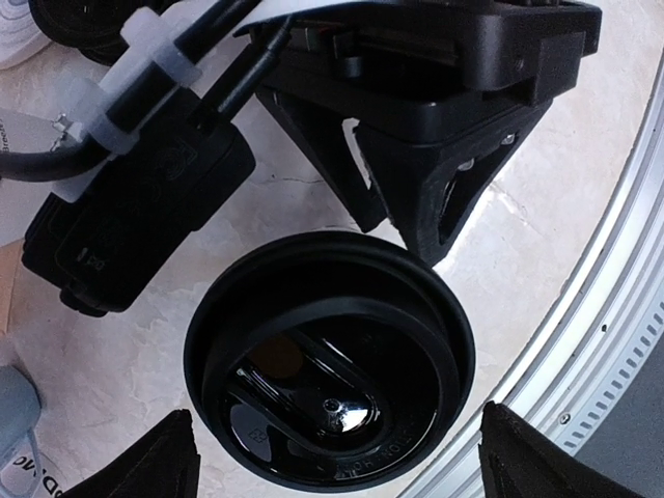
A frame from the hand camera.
Please report the distance between the lens and the spot at pixel (263, 42).
a: 4 centimetres b: 12 centimetres c: 7 centimetres
c
Seen from the camera, which is farther off, the spot at pixel (196, 185) or the spot at pixel (614, 40)?
a: the spot at pixel (196, 185) b: the spot at pixel (614, 40)
b
How far back from the lens is the spot at pixel (148, 405)?
a: 16 centimetres b: 36 centimetres c: 11 centimetres d: 24 centimetres
d
Along the viewing direction, how far away is the spot at pixel (87, 416)?
a: 25 centimetres b: 16 centimetres
a
So how far away from us is the spot at pixel (638, 372) in this picture?
a: 200 centimetres b: 23 centimetres c: 97 centimetres d: 47 centimetres
b
Estimate the distance between the camera and the spot at pixel (180, 351).
a: 23 centimetres b: 12 centimetres
a
From the spot at pixel (638, 372), how far is the spot at pixel (87, 416)?
a: 48 centimetres b: 34 centimetres c: 24 centimetres
a
